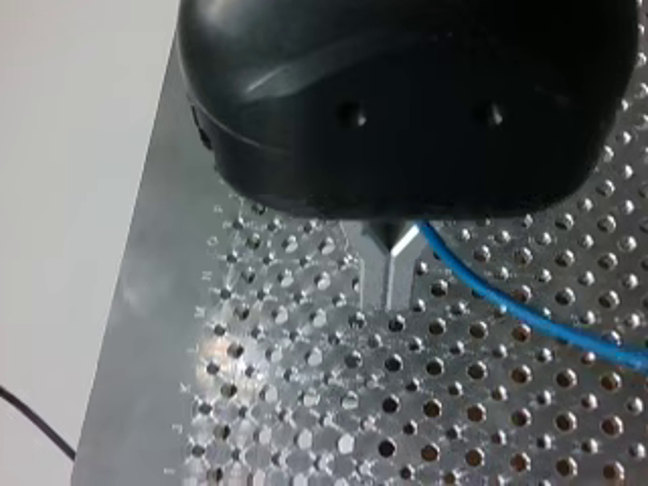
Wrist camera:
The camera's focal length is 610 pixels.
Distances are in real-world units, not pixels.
- direct distance the point at column 302, row 254–the point at column 412, row 345: 7 centimeters.
- distance camera to the point at column 642, row 351: 28 centimeters.
- viewer distance to the point at column 412, row 345: 31 centimeters.
- depth of the point at column 547, row 278: 31 centimeters.
- measured depth of the point at column 452, row 223: 32 centimeters.
- viewer distance to the point at column 201, row 424: 30 centimeters.
- camera-to-point at column 203, row 150 distance: 36 centimeters.
- viewer distance to the point at column 302, row 254: 33 centimeters.
